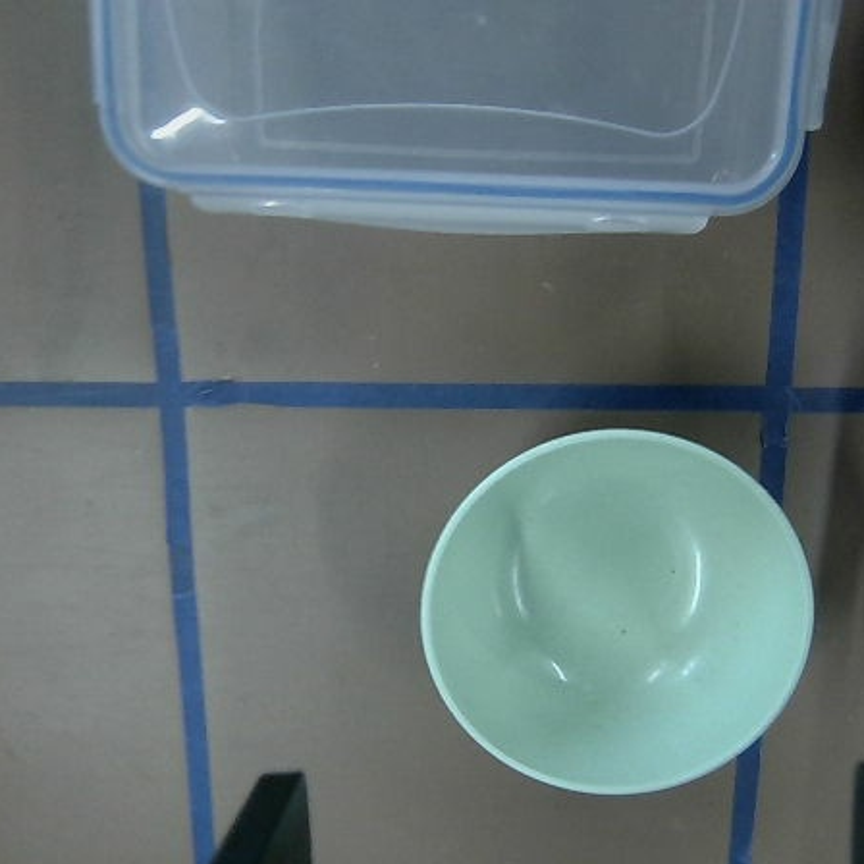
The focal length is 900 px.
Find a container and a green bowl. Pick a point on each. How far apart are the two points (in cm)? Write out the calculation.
Container: at (450, 97), depth ≈ 32.1 cm
Green bowl: at (618, 606), depth ≈ 36.1 cm
Difference in the image plane ≈ 19.9 cm
Depth difference = 36.1 − 32.1 = 4.0 cm
Straight-line distance = √(difference in the image plane² + depth difference²) = √(19.9² + 4.0²) = 20.3 cm
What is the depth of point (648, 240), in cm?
33.1
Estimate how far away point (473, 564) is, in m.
0.34
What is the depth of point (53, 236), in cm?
34.1
